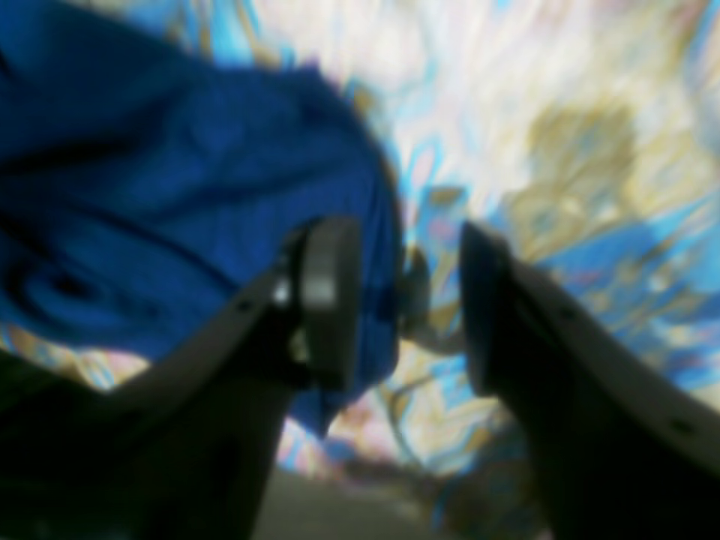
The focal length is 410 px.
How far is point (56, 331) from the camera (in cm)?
20.6
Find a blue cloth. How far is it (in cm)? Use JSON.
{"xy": [130, 166], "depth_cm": 19.1}
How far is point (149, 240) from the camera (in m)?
0.20
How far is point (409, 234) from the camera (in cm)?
19.8
